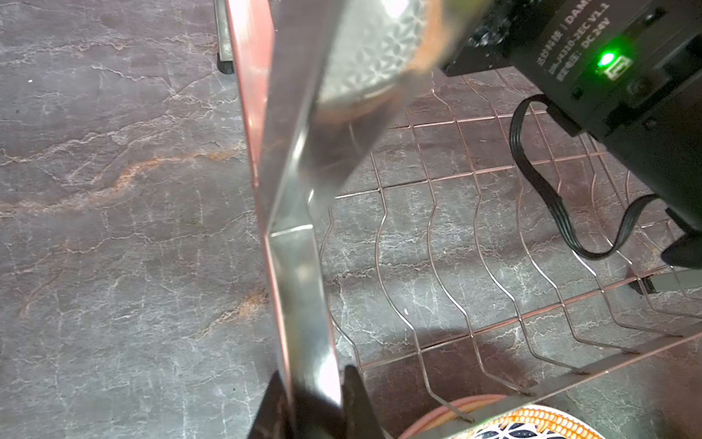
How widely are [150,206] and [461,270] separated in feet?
0.748

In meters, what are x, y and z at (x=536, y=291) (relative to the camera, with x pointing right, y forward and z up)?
(0.144, 0.285, -0.052)

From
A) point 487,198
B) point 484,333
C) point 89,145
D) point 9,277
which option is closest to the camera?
point 9,277

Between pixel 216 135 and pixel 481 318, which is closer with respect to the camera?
pixel 216 135

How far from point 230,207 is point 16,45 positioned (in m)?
0.182

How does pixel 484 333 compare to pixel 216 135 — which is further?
pixel 484 333

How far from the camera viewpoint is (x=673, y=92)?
4.54 inches

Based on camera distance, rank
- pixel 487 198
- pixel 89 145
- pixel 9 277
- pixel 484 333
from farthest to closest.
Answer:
pixel 487 198 > pixel 484 333 > pixel 89 145 > pixel 9 277

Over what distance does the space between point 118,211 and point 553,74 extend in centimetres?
24.1

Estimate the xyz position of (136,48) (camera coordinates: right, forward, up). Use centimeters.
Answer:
(-16.1, 22.5, 12.0)

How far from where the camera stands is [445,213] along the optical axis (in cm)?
27.6

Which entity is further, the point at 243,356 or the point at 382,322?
the point at 382,322

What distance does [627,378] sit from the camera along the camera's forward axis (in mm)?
292

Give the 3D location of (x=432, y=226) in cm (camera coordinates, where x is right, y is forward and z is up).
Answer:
(6.2, 27.0, -0.5)

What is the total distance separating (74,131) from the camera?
19.9cm

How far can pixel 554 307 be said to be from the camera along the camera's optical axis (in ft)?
0.942

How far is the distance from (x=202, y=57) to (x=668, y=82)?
0.261 meters

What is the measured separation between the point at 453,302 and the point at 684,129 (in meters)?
0.168

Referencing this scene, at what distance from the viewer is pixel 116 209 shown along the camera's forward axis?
0.198m

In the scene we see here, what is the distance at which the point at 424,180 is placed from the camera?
0.278 m

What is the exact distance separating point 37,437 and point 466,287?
27.6cm

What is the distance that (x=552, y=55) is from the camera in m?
0.135

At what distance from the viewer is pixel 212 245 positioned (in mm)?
212
